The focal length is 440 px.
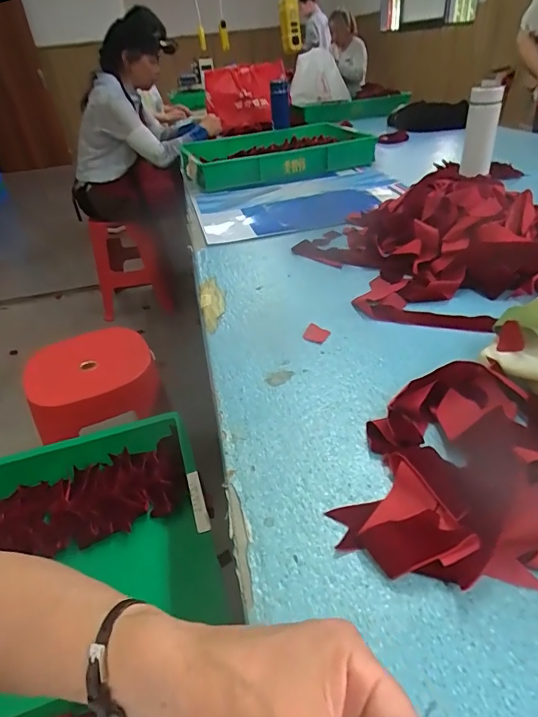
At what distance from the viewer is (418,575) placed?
1.075ft

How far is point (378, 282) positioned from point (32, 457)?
24.58 inches

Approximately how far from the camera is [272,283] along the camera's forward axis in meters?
0.77

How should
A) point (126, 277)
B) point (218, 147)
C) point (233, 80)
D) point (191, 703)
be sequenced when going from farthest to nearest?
point (126, 277)
point (233, 80)
point (218, 147)
point (191, 703)

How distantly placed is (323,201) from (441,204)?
433 millimetres

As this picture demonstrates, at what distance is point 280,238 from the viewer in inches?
35.94

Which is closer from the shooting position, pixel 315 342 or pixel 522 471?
pixel 522 471

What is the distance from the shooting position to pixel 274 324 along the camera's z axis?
2.106ft

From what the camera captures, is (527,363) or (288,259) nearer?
(527,363)

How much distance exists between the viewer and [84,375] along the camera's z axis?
107.9cm

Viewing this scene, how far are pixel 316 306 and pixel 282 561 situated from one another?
40.8 cm

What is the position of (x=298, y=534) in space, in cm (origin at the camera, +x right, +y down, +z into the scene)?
(2.4, 14.4, 36.4)

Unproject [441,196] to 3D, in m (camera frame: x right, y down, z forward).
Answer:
(0.296, -0.277, 0.764)

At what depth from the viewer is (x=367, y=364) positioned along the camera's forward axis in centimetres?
54.6

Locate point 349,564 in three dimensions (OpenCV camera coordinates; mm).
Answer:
(62, 158, 341)

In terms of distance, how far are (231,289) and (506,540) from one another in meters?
0.55

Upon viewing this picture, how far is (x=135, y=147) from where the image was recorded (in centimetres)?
171.9

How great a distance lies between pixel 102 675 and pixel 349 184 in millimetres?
1188

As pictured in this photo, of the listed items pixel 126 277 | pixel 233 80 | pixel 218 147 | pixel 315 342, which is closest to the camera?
pixel 315 342

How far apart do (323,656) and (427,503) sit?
199 millimetres

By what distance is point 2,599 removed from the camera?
9.72 inches

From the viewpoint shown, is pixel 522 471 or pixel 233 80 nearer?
pixel 522 471

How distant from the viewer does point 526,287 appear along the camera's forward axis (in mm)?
626
